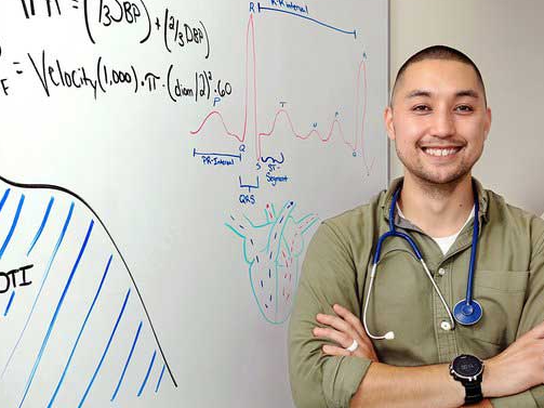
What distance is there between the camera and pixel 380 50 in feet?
6.37

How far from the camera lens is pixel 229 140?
1523 mm

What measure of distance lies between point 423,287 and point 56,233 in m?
0.64

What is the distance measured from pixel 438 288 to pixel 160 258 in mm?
521

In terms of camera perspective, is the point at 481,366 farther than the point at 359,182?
No

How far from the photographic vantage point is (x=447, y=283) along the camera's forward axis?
1.30 metres

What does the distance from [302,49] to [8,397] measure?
967 millimetres

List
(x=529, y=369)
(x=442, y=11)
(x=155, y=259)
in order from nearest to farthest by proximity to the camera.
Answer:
(x=529, y=369), (x=155, y=259), (x=442, y=11)

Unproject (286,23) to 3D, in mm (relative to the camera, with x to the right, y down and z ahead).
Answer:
(33, -406, 1659)

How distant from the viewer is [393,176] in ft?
6.60

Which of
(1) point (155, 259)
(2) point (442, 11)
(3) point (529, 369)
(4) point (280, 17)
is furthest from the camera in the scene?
(2) point (442, 11)

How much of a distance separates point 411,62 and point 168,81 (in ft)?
1.52

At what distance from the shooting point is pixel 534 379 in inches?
45.6

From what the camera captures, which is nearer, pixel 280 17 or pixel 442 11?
pixel 280 17

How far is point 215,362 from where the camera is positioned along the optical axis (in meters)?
1.50

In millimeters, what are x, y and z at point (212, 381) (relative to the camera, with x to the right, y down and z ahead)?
(-118, 358, 1496)

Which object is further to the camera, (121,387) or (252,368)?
(252,368)

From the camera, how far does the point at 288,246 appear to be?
5.47 feet

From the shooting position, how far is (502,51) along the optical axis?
2.55m

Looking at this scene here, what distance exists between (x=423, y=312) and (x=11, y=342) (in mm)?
688

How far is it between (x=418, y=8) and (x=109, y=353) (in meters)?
1.36

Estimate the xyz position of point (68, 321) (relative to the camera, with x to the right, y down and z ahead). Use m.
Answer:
(-0.34, 0.20, 1.26)

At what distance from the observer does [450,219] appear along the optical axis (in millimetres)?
1358
